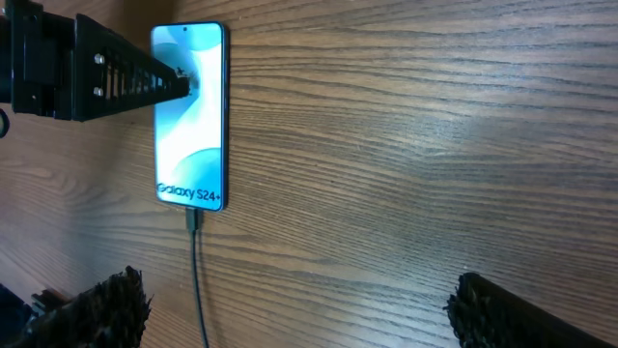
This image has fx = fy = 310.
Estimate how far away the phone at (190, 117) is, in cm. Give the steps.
Real span ~ 15.7 cm
Edge pixels: (190, 23), (190, 206)
Apparent span = 206 - 23 = 183 px
Depth = focal length * real span / apparent span = 310 * 15.7 / 183 = 26.6 cm
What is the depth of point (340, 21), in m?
0.207
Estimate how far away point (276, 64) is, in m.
0.235
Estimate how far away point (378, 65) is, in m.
0.199
